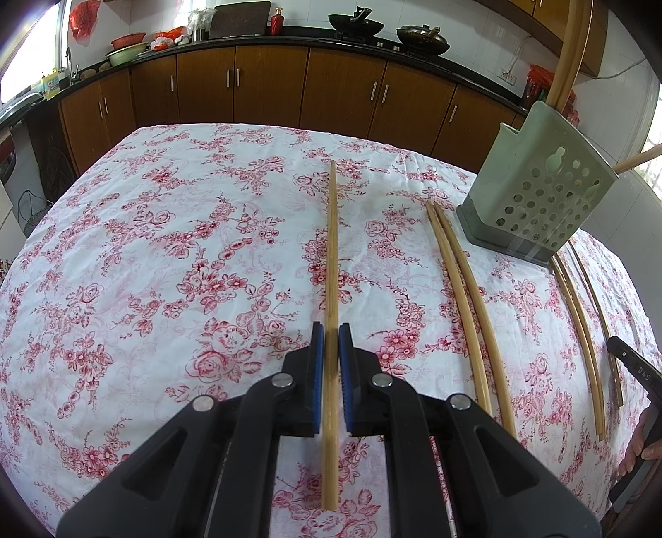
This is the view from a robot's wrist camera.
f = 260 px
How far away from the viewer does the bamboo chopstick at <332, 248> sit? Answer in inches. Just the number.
6.6
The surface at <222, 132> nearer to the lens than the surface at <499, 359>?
no
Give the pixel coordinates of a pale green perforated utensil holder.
<538, 182>
